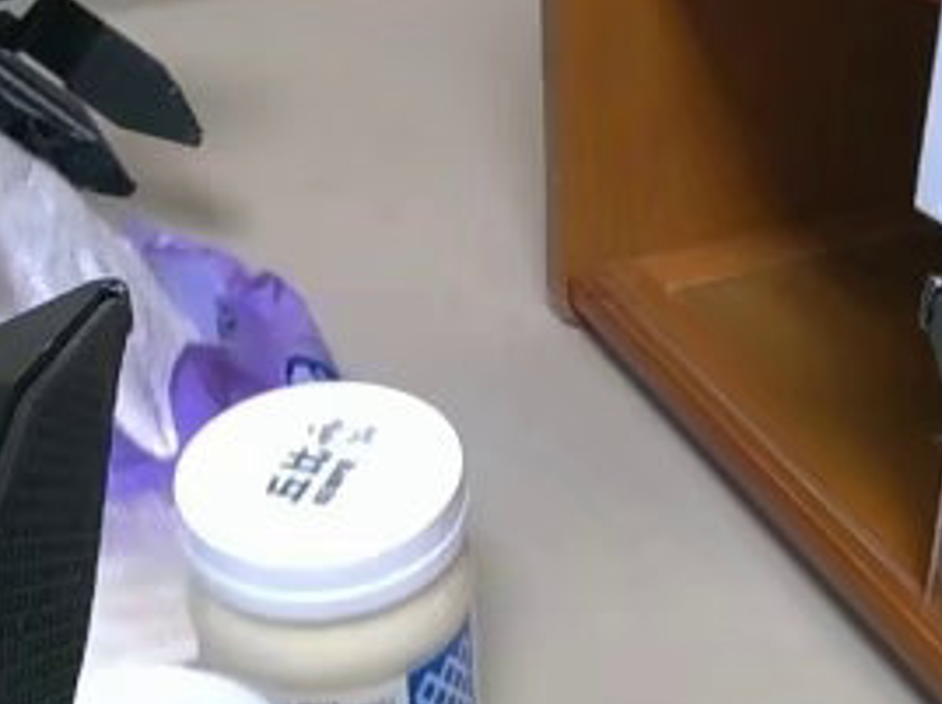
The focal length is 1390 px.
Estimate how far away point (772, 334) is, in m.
0.423
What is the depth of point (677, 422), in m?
0.430
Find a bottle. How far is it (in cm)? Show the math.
Pixel: (320, 492)
Edges: (206, 658), (469, 620)
Size in pixels = √((469 − 206)² + (658 − 620)²) = 266 px
Physical size ≈ 5.1 cm
Depth = focal length × physical size ÷ size in pixels = 1390 × 5.1 ÷ 266 = 26.7 cm
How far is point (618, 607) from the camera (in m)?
0.367
